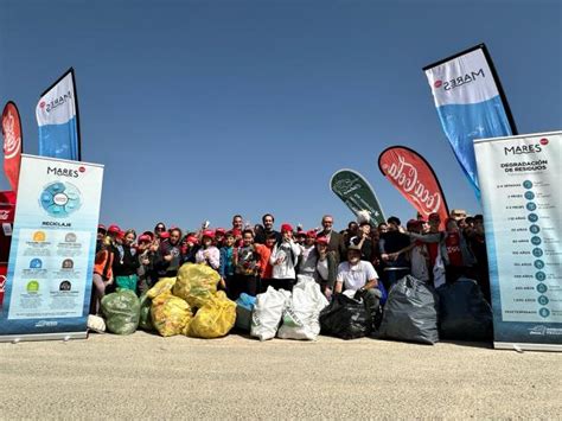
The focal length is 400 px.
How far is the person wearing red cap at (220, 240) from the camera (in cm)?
686.1
